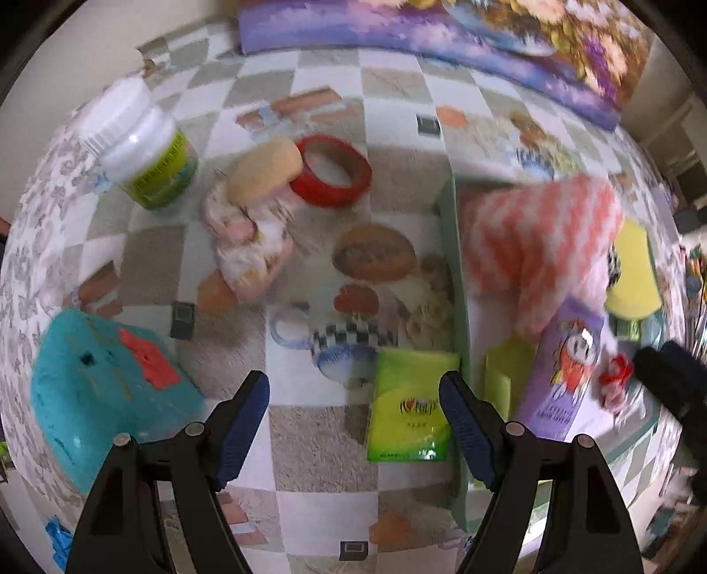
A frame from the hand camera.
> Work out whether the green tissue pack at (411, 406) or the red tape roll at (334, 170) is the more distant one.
the red tape roll
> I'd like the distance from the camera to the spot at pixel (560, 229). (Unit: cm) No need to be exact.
approximately 11 centimeters
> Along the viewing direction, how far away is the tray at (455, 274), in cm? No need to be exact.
approximately 15 centimeters
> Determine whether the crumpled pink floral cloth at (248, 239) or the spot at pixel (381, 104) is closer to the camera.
the crumpled pink floral cloth at (248, 239)
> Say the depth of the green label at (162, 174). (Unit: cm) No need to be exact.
approximately 13 centimeters
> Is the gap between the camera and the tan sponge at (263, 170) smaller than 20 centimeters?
yes
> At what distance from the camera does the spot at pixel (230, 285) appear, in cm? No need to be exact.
approximately 15 centimeters
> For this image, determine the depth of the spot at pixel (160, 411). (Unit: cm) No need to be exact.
approximately 10 centimeters
